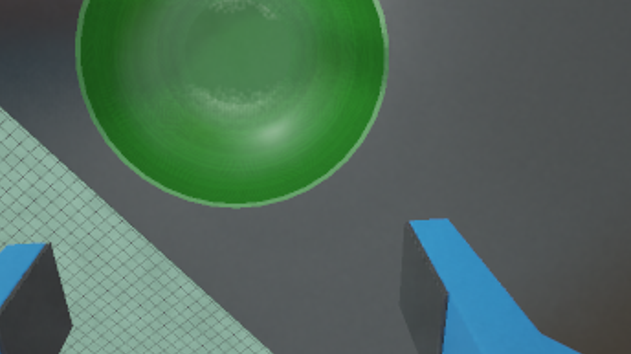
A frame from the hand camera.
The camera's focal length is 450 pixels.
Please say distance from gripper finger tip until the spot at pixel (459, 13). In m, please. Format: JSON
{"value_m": 0.283}
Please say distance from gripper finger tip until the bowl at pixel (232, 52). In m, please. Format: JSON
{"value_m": 0.234}
